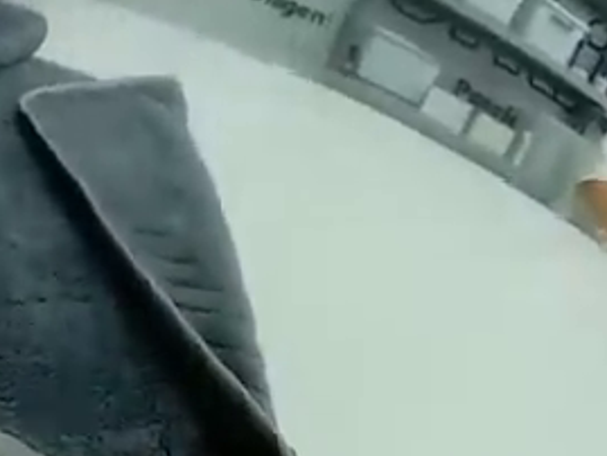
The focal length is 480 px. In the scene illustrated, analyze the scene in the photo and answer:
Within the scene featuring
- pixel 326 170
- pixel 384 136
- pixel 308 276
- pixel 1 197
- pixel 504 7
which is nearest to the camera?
pixel 1 197

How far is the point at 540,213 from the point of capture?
95.7 centimetres

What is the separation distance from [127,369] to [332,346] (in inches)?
4.12

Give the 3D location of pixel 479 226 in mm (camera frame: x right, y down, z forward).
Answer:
(217, -4, 562)

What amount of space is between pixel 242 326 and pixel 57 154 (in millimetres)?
149

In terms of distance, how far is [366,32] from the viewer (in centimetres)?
222.4

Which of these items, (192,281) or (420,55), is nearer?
(192,281)

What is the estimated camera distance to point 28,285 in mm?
157

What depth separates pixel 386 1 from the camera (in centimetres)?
245.2

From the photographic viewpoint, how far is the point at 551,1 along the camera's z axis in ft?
5.87

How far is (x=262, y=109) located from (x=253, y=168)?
22.8 centimetres

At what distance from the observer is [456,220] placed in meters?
0.54

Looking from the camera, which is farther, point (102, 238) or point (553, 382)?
point (553, 382)

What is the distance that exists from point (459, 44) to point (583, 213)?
1.66 m

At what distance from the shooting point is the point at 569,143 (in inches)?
58.83

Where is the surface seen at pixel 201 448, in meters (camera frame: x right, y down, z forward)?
(-0.031, 0.066, 0.131)

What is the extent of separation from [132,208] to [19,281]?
3.05 inches

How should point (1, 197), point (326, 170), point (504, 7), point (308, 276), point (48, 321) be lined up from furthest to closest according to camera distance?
1. point (504, 7)
2. point (326, 170)
3. point (308, 276)
4. point (1, 197)
5. point (48, 321)

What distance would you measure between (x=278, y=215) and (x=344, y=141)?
0.33 m

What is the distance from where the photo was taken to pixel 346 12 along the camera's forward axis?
1938 millimetres

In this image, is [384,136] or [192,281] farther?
[384,136]

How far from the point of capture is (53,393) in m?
0.12

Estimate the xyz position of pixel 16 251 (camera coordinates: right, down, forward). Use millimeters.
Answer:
(-116, 7, 169)
